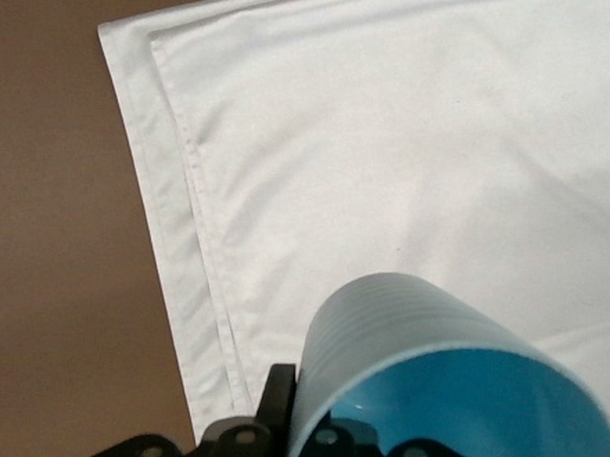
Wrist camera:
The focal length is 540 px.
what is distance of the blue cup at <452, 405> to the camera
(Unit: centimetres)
The blue cup at <452, 405> lies at roughly 18.4 cm from the camera.
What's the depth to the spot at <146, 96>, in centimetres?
In camera coordinates, the spot at <146, 96> has a depth of 46.4 cm.
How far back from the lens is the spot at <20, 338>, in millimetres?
The spot at <20, 338> is at a depth of 497 mm.
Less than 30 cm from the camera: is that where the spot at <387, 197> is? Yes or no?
no
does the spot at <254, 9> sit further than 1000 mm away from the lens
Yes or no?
no
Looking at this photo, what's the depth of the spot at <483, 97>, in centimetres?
The estimated depth of the spot at <483, 97> from the camera is 46.3 cm.
